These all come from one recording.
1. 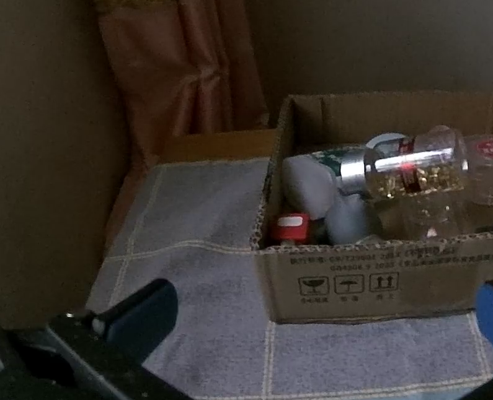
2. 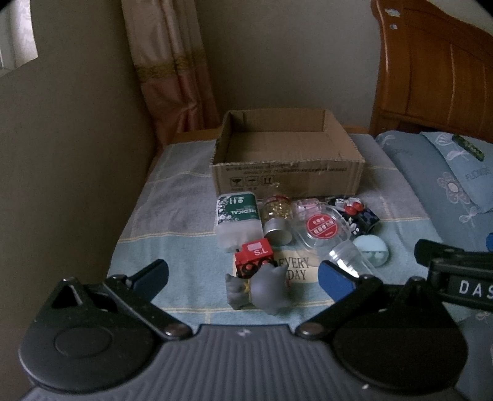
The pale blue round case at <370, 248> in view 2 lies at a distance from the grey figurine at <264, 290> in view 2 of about 0.163 m.
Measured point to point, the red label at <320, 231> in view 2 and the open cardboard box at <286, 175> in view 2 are 0.108 m apart.
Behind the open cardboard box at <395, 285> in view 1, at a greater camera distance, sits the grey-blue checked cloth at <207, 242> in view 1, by 0.119 m.
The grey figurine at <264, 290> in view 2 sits 0.240 m from the camera.
